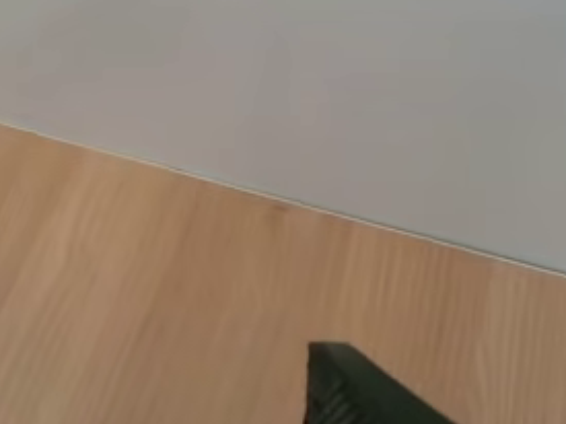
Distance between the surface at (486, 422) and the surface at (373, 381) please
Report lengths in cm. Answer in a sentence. The Euclidean distance from the surface at (486, 422) to the surface at (373, 381) measures 36.9 cm.
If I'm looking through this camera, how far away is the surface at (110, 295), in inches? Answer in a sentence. The surface at (110, 295) appears at a camera distance of 18.8 in.
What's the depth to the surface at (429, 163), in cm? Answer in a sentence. The camera sees the surface at (429, 163) at a depth of 43.2 cm.
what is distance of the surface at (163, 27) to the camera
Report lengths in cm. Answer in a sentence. The distance between the lens and the surface at (163, 27) is 39.3 cm.
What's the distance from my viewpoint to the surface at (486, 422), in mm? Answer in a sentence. The surface at (486, 422) has a depth from the camera of 447 mm.
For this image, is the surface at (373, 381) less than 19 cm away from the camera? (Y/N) Y
